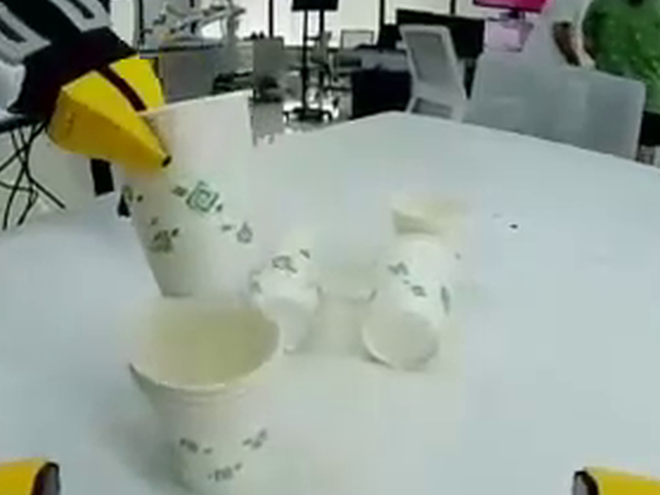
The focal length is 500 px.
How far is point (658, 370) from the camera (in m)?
0.327
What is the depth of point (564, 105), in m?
1.060
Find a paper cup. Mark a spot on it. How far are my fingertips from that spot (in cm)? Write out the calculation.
Where the fingertips would meet: pixel (353, 438), depth ≈ 12.8 cm
Paper cup: pixel (412, 299), depth ≈ 33.7 cm
Forward = object depth - fingertip depth = 33.7 - 12.8 = 20.9 cm
Right of the fingertips ≈ 5.8 cm
Down from the fingertips ≈ -1.1 cm
Distance = sqrt(forward^2 + right^2 + down^2) = sqrt(20.9^2 + 5.8^2 + (-1.1)^2) = 21.7 cm
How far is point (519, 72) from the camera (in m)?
1.127
